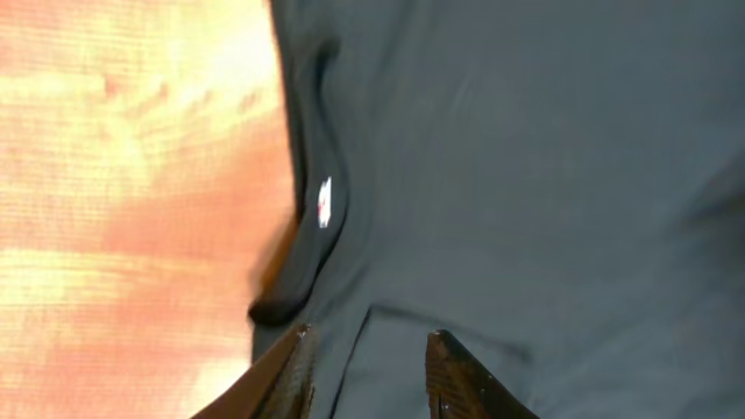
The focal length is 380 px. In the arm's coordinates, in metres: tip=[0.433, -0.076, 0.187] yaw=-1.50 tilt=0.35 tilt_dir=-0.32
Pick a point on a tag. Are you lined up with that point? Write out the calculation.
Tag: pixel (324, 200)
Spot straight below the gripper: (337, 222)
Gap right in the image: about -0.010 m
Gap up in the image: about 0.017 m
Image right, in the arm's axes = (cos(yaw), sin(yaw)) = (cos(-1.50), sin(-1.50)) = (0.071, -0.997)
Image up, in the arm's axes = (-sin(yaw), cos(yaw)) = (0.997, 0.071)
Move = gap right * image right + gap up * image up = -0.010 * (0.071, -0.997) + 0.017 * (0.997, 0.071) = (0.016, 0.011) m
Goal = tip + move = (0.433, -0.076) + (0.016, 0.011) = (0.449, -0.065) m
Length of the move = sqrt(0.016^2 + 0.011^2) = 0.019 m
Lined up (within 0.02 m)? 0.019 < 0.02, so yes
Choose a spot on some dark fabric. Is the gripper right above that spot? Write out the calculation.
Dark fabric: pixel (525, 175)
Spot straight below the gripper: (337, 222)
Gap right in the image: about 0.147 m
Gap up in the image: about 0.037 m
Image right, in the arm's axes = (cos(yaw), sin(yaw)) = (cos(-1.50), sin(-1.50)) = (0.071, -0.997)
Image up, in the arm's axes = (-sin(yaw), cos(yaw)) = (0.997, 0.071)
Move = gap right * image right + gap up * image up = 0.147 * (0.071, -0.997) + 0.037 * (0.997, 0.071) = (0.047, -0.144) m
Goal = tip + move = (0.433, -0.076) + (0.047, -0.144) = (0.480, -0.220) m
Length of the move = sqrt(0.047^2 + (-0.144)^2) = 0.151 m
Lined up (within 0.02 m)? 0.151 >= 0.02, so no
